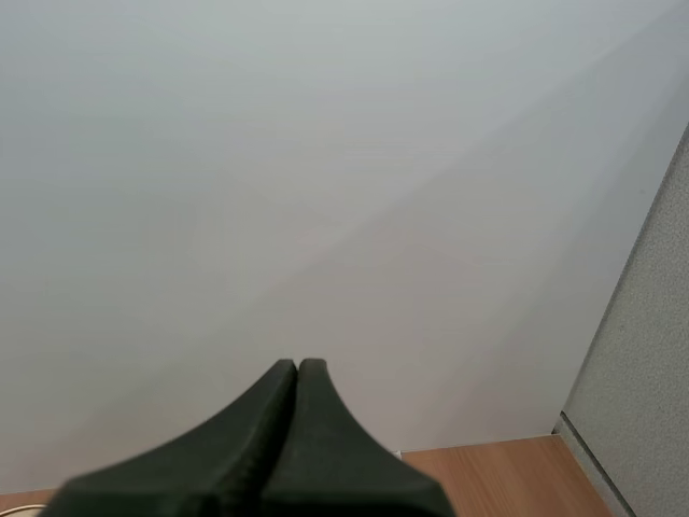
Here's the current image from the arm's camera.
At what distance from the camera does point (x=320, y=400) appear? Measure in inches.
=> 3.6 inches.
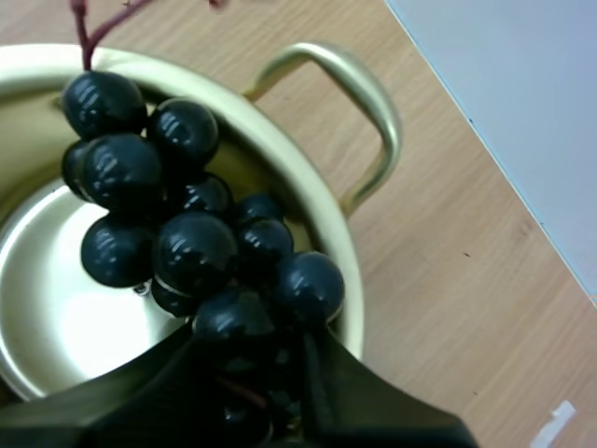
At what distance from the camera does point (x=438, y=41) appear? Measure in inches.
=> 8.3 inches.
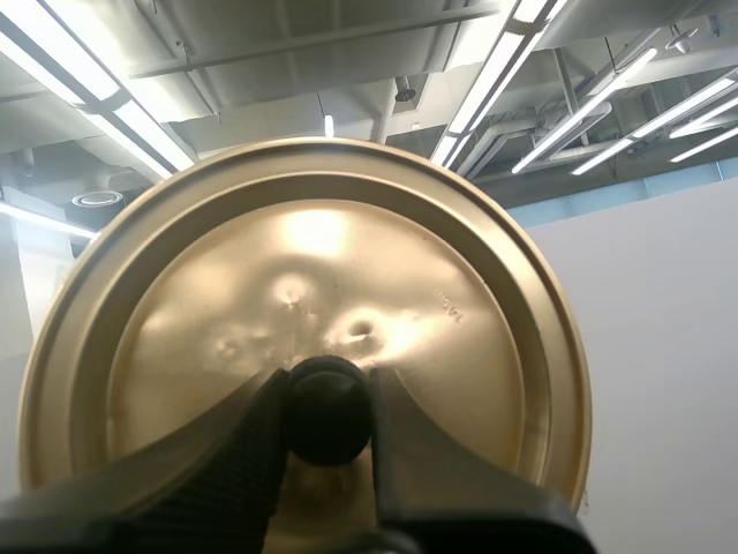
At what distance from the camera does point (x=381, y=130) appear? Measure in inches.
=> 139.6 inches.
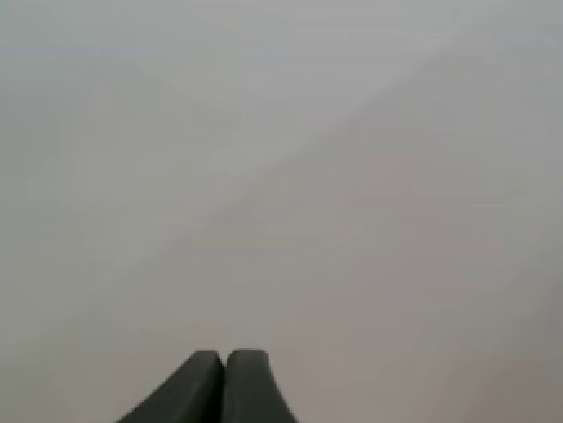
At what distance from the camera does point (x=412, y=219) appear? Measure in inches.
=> 18.3 inches.
